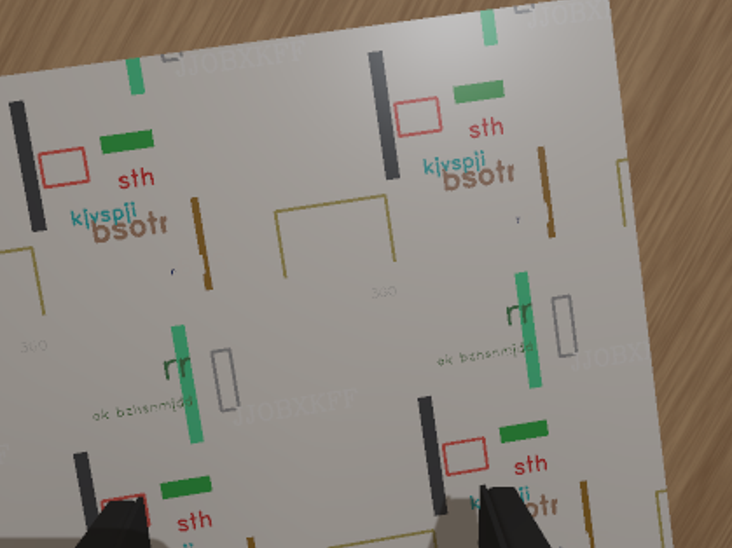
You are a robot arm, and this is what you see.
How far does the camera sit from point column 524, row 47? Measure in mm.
149 millimetres

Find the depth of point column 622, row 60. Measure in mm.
152 millimetres

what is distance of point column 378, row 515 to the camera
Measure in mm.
155 millimetres

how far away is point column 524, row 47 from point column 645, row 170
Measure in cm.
4.1 centimetres

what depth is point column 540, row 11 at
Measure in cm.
14.9 centimetres

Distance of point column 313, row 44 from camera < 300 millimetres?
Yes

